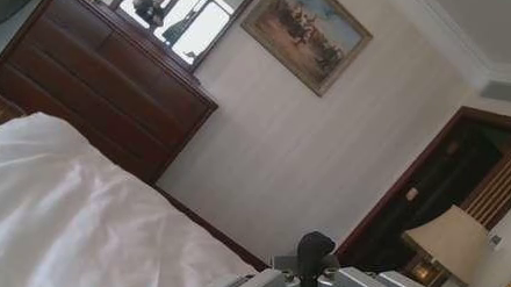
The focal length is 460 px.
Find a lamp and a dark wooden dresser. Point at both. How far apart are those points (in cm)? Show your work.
Lamp: at (459, 243), depth ≈ 234.1 cm
Dark wooden dresser: at (94, 77), depth ≈ 262.7 cm
Gap in the image plane ≈ 218.1 cm
Depth gap = 262.7 - 234.1 = 28.6 cm
Distance = √(gap in the image plane² + depth gap²) = √(218.1² + 28.6²) = 220.0 cm
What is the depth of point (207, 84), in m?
3.21
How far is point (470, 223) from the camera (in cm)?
236.5
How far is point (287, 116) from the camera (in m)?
3.38
